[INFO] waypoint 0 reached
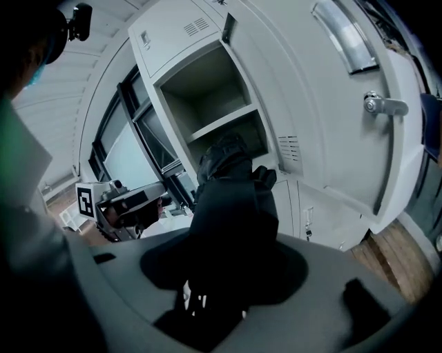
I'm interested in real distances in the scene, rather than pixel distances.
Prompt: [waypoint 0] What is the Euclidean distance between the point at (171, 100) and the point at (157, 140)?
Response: Approximately 114.1 cm.

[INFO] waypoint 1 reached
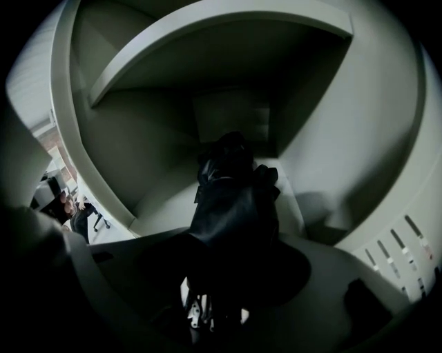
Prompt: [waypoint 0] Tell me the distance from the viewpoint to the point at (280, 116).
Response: Approximately 19.7 cm.

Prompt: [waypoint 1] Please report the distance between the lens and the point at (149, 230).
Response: Approximately 12.7 cm.

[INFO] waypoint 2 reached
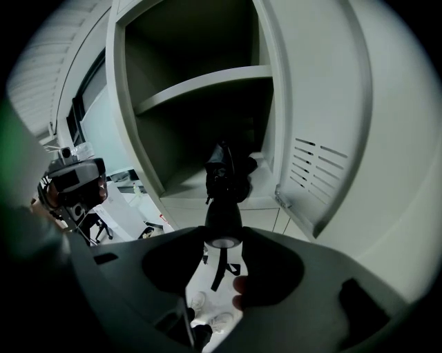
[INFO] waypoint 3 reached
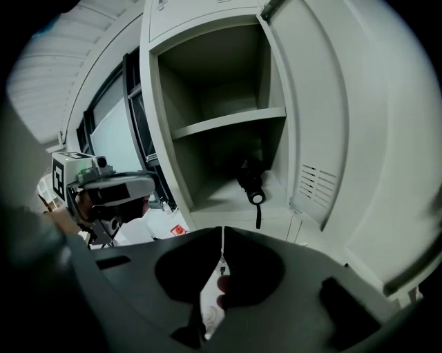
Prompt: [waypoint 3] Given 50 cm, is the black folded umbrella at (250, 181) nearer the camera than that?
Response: Yes.

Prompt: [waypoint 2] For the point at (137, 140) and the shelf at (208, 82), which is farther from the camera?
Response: The point at (137, 140).

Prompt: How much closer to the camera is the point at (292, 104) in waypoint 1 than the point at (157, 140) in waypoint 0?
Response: 111.4 cm.

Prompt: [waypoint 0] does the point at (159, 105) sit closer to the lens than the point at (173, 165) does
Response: Yes.

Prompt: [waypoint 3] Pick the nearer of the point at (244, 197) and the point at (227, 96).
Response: The point at (244, 197).

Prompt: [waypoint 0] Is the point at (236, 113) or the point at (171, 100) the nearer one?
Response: The point at (236, 113).

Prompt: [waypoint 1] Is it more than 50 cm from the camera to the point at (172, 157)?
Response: No.

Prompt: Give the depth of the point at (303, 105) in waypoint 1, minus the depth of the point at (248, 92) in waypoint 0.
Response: -23.0 cm.

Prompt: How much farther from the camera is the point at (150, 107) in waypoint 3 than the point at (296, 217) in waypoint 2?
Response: 4.6 cm.

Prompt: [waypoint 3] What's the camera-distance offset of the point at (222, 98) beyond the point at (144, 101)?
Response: Approximately 32.8 cm.

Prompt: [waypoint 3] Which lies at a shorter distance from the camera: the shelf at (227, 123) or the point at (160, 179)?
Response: The shelf at (227, 123).

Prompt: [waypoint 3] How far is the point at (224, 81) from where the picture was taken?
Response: Approximately 43.0 cm.

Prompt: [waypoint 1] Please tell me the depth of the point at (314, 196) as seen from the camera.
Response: Approximately 10.0 cm.

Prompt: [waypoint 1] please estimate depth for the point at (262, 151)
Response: Approximately 30.8 cm.

